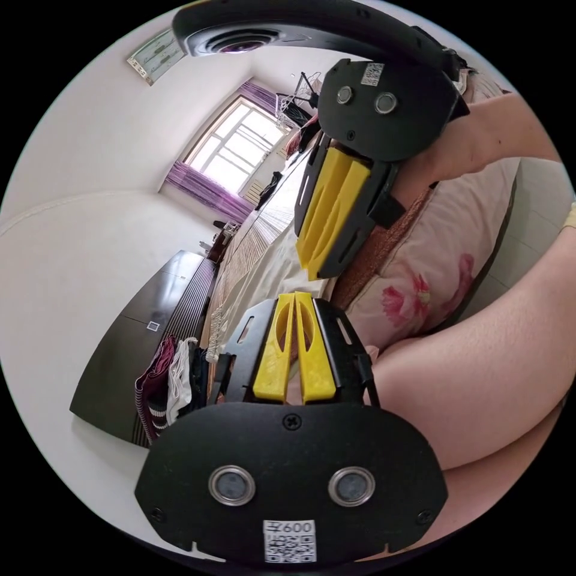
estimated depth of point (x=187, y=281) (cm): 308
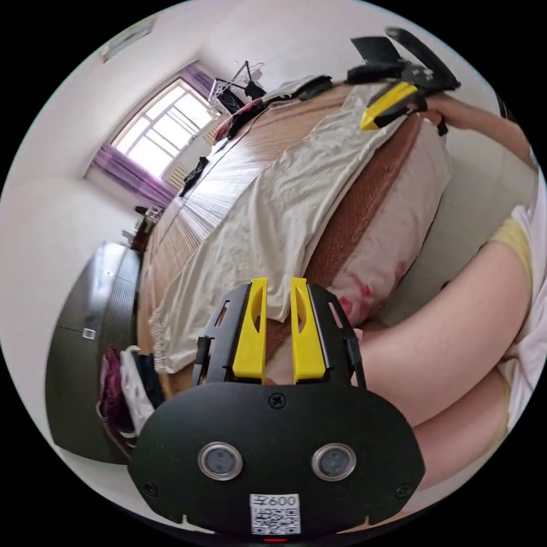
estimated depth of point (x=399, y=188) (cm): 40
